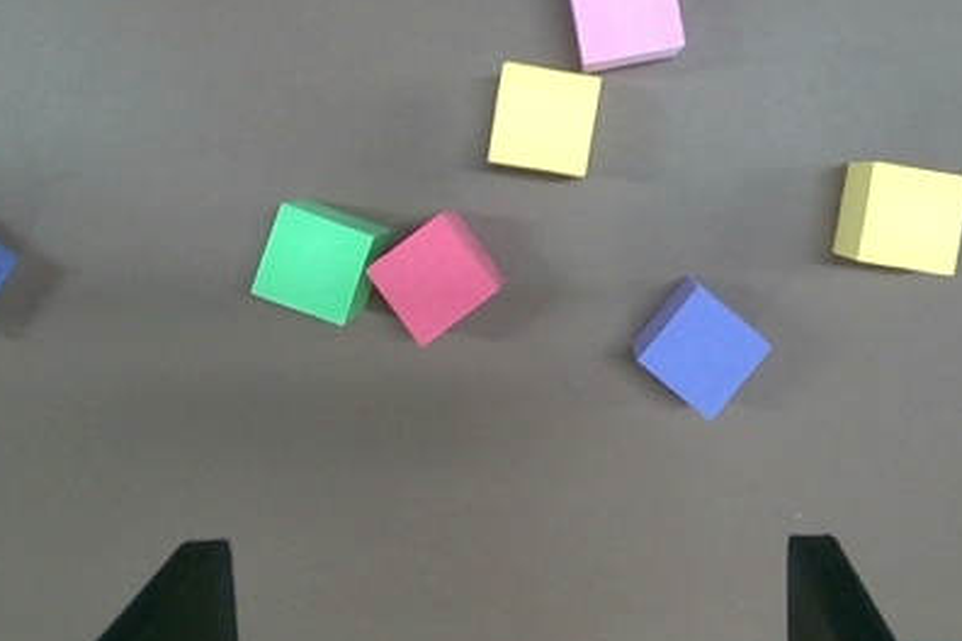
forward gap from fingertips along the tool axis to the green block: 41.3 cm.
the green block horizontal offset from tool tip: 14.3 cm to the left.
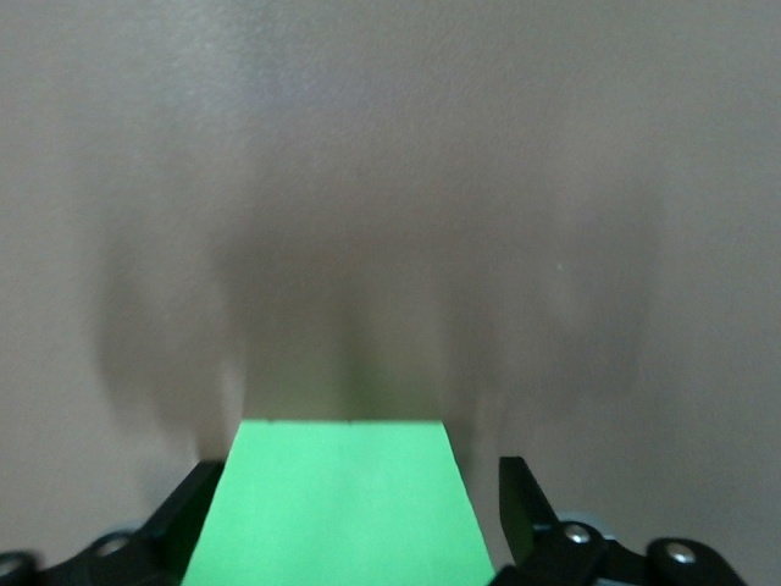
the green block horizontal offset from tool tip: 0.7 cm to the left.
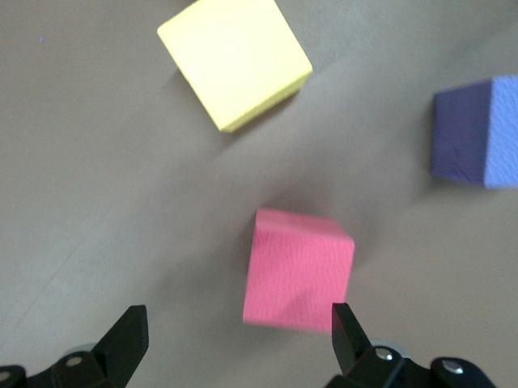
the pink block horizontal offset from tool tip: 3.5 cm to the right.
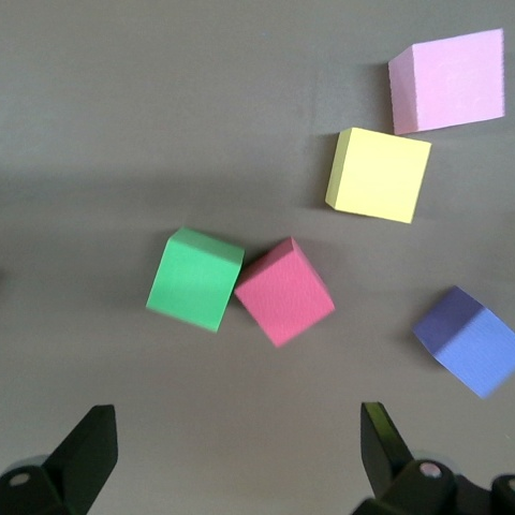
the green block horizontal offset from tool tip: 3.9 cm to the left.
